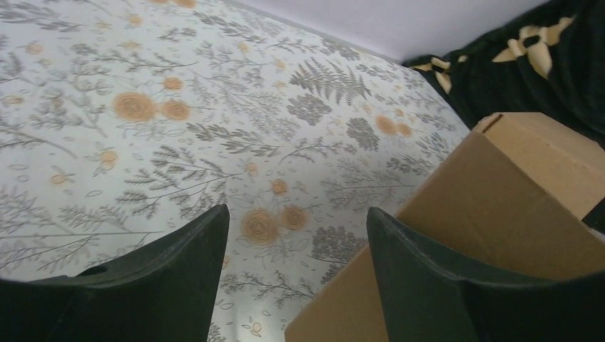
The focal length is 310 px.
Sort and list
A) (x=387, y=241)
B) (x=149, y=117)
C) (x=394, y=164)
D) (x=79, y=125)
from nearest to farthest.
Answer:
(x=387, y=241)
(x=79, y=125)
(x=149, y=117)
(x=394, y=164)

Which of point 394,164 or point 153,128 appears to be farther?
point 394,164

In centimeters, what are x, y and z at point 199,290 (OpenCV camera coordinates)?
(-3.6, 4.0, 10.6)

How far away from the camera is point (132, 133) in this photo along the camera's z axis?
304 mm

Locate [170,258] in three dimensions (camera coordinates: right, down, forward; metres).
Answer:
(-0.037, 0.023, 0.084)

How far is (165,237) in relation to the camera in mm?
101

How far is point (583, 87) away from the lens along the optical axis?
0.514 meters

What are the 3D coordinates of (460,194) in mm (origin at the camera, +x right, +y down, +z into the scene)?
(65, 8, 126)

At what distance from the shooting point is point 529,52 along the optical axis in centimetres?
56.1

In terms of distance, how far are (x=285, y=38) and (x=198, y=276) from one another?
468 mm

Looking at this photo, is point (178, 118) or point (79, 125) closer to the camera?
point (79, 125)

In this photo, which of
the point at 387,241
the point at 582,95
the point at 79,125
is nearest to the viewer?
the point at 387,241

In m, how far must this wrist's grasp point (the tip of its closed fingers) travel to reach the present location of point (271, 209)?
0.185

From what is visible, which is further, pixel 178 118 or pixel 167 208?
pixel 178 118

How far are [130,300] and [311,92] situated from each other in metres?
0.423

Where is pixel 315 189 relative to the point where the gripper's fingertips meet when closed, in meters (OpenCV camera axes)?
(0.016, 0.000, 0.221)

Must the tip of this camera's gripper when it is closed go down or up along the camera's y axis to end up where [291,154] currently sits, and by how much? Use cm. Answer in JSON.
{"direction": "up", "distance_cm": 4.3}

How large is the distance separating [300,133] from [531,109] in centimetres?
45.6

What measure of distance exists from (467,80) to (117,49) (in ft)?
2.037

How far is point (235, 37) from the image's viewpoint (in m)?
0.444

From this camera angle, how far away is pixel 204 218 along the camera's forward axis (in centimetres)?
12.3

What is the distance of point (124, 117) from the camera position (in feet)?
1.010

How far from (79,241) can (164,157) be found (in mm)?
103

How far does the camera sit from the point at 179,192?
295mm

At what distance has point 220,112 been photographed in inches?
14.36

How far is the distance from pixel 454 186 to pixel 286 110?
31.3cm

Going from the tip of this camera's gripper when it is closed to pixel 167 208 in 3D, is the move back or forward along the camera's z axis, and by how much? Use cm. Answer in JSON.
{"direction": "forward", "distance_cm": 13.4}
